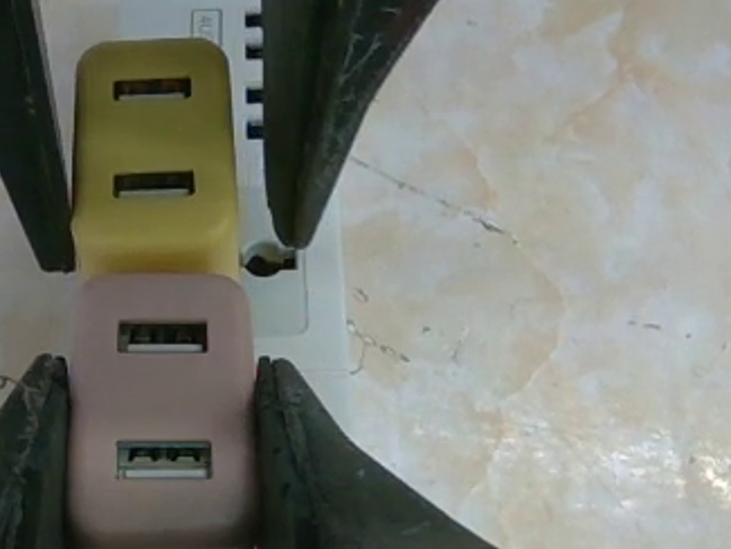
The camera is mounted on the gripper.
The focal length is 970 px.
What's the distance to point x=538, y=59 from the camera position?
26.0 centimeters
What's the z-distance of point x=585, y=259 from the camera?
23.3 centimeters
What's the camera's distance to point x=145, y=142?
14.7 centimeters
Point x=28, y=196 is how far from point x=558, y=390?
12.6 centimeters
Less than 6.6 centimeters between the lens and point x=28, y=196? True or false?
False
How far into the scene is point x=484, y=21, counting from the camera?
26.5 centimeters
